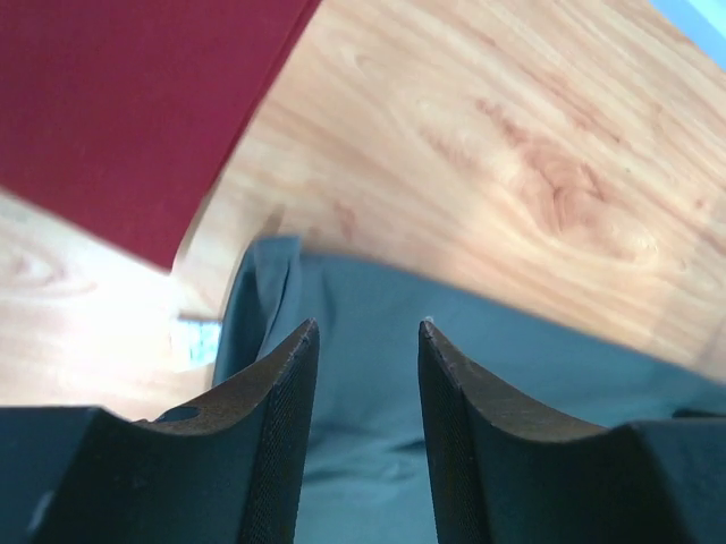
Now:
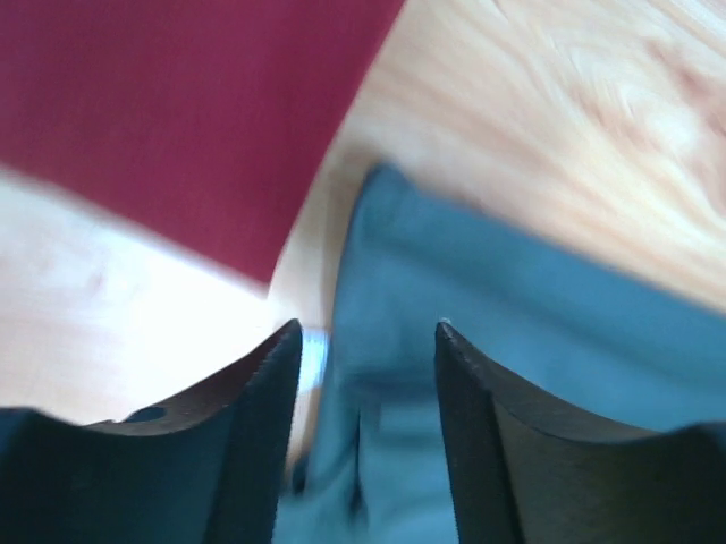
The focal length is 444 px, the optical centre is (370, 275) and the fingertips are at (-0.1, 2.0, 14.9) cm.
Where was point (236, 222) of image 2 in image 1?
[144, 216]
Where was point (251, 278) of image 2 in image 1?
[156, 264]
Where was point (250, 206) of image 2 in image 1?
[156, 203]
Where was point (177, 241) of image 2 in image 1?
[91, 231]
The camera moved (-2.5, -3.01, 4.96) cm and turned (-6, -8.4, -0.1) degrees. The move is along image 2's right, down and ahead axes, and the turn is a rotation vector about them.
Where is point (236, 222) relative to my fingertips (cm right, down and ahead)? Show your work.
In image 1: (144, 216)
Lens distortion: small
With the camera's turn undone = (144, 216) rotated by (6, 8.4, 0.1) degrees = (218, 173)
Shift in y = 173 - 222 = -49 px
Pixels from centre = 173 - 275 = -102 px
Depth = (focal length * move down - pixels from centre * move ahead) / shift = (444 * (-3.01) - (-102) * 4.96) / (-49) = (-1336.44 - (-505.92)) / (-49) = -830.52 / (-49) = 16.9 cm
Right of the camera = (x - centre x) * depth / focal length = (236 - 370) * 16.9 / 444 = -5.1 cm
Down from the camera = (y - centre y) * depth / focal length = (222 - 275) * 16.9 / 444 = -2.0 cm
From the fingertips = (right, down, depth) - fingertips = (-5.1, -2.0, 16.9) - (-0.1, 2.0, 14.9) = (-5.0, -4.0, 2.0) cm
Between the fingers? no
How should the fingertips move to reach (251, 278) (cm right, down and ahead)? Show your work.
In image 1: (156, 264)
Lens distortion: small
With the camera's turn undone = (156, 264) rotated by (6, 8.4, 0.1) degrees = (230, 219)
Shift in y = 219 - 278 = -59 px
Pixels from centre = 219 - 275 = -56 px
Depth = (focal length * move down - pixels from centre * move ahead) / shift = (444 * (-3.01) - (-56) * 4.96) / (-59) = (-1336.44 - (-277.76)) / (-59) = -1058.68 / (-59) = 17.9 cm
Right of the camera = (x - centre x) * depth / focal length = (251 - 370) * 17.9 / 444 = -4.8 cm
Down from the camera = (y - centre y) * depth / focal length = (278 - 275) * 17.9 / 444 = 0.1 cm
From the fingertips = (right, down, depth) - fingertips = (-4.8, 0.1, 17.9) - (-0.1, 2.0, 14.9) = (-4.7, -1.9, 3.0) cm
Between the fingers? no
